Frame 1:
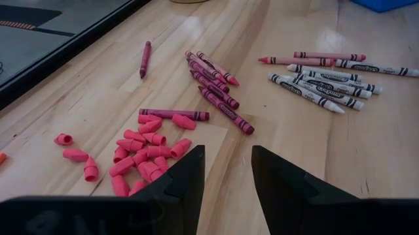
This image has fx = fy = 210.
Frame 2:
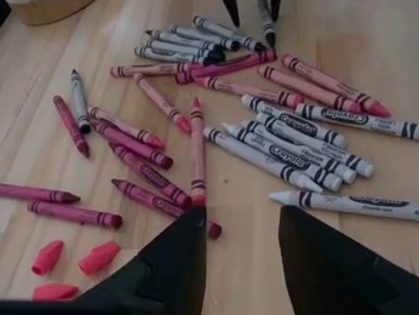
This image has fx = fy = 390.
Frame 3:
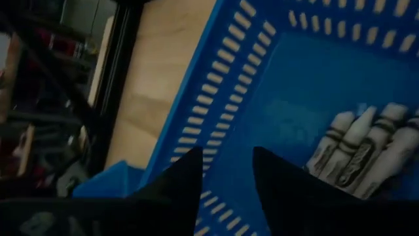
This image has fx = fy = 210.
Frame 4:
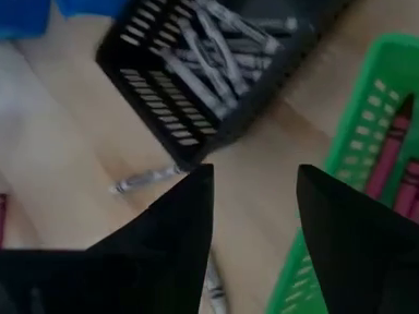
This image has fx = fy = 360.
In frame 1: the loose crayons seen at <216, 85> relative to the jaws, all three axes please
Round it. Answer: The loose crayons seen at <216, 85> is 0 cm left, 1 cm up and 15 cm forward.
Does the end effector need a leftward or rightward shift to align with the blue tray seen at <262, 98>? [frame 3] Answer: Right, that's it.
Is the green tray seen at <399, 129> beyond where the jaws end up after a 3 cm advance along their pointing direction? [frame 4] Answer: Yep.
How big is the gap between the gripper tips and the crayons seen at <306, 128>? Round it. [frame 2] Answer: Close to 15 cm.
